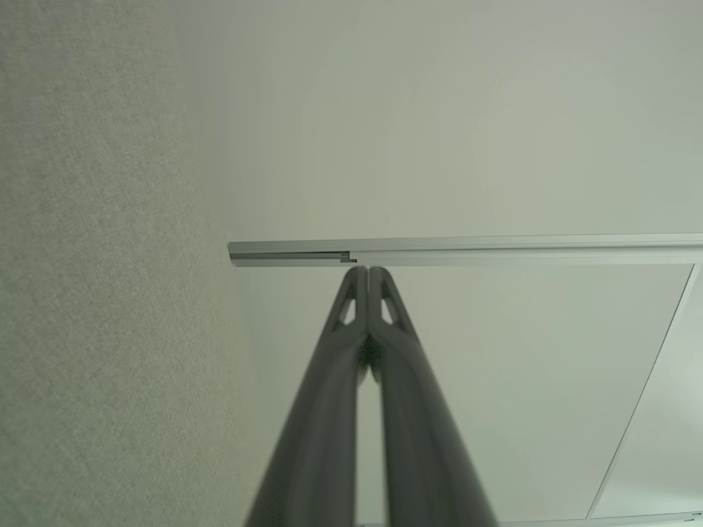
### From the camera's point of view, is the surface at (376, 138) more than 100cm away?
No

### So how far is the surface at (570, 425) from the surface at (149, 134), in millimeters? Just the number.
977

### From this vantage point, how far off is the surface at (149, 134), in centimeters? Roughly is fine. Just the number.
27

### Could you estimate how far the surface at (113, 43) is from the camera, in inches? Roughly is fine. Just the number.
9

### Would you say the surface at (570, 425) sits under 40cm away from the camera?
No

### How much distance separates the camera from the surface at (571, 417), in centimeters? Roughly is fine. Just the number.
80

